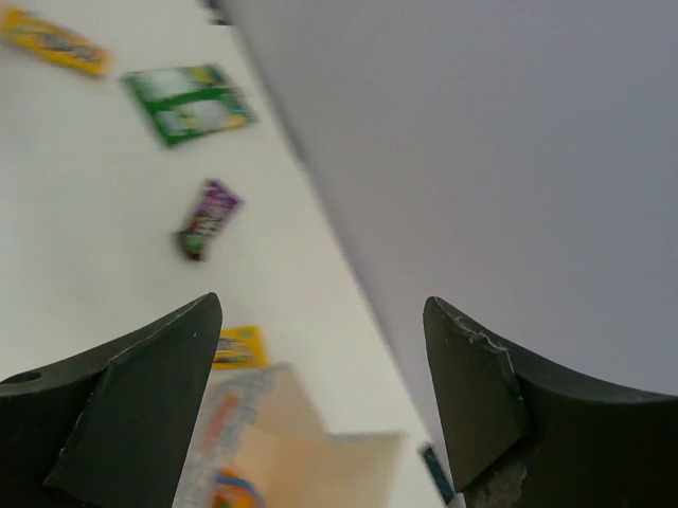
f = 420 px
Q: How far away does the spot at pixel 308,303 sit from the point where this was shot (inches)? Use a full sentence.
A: The spot at pixel 308,303 lies at roughly 28 inches from the camera.
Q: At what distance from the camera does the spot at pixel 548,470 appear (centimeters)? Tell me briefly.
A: The spot at pixel 548,470 sits 6 centimeters from the camera.
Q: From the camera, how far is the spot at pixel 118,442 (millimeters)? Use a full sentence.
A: The spot at pixel 118,442 lies at roughly 82 millimeters from the camera.
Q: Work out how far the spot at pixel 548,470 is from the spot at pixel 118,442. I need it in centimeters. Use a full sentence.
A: The real-world distance between the spot at pixel 548,470 and the spot at pixel 118,442 is approximately 8 centimeters.
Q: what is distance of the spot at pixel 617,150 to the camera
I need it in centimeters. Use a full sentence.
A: The distance from the camera to the spot at pixel 617,150 is 42 centimeters.
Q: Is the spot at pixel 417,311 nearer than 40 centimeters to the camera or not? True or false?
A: false
